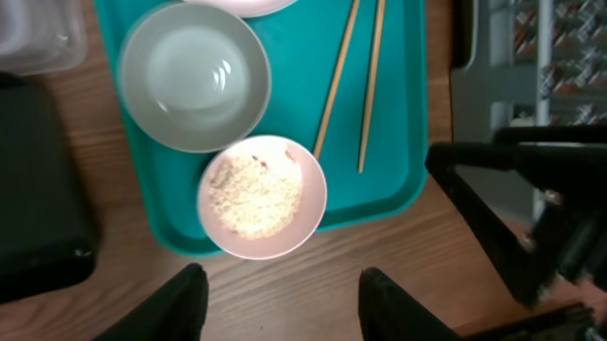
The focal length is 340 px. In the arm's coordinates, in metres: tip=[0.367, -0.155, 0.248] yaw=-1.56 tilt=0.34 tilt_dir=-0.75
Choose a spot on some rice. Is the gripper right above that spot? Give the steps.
Rice: pixel (257, 178)
Going straight down, the gripper lands at: (228, 150)
Gap right in the picture ≈ 0.031 m
Gap up in the picture ≈ -0.035 m
Picture right, in the arm's axes = (cos(yaw), sin(yaw)) = (cos(-1.56), sin(-1.56)) = (0.011, -1.000)
Picture up, in the arm's axes = (-sin(yaw), cos(yaw)) = (1.000, 0.011)
Move = gap right × picture right + gap up × picture up = 0.031 × (0.011, -1.000) + (-0.035) × (1.000, 0.011) = (-0.035, -0.031) m
Goal = tip + move = (0.367, -0.155) + (-0.035, -0.031) = (0.332, -0.186) m
Length of the move = √((-0.035)² + (-0.031)²) = 0.047 m
Lined up (within 0.02 m)? 0.047 ≥ 0.02, so no
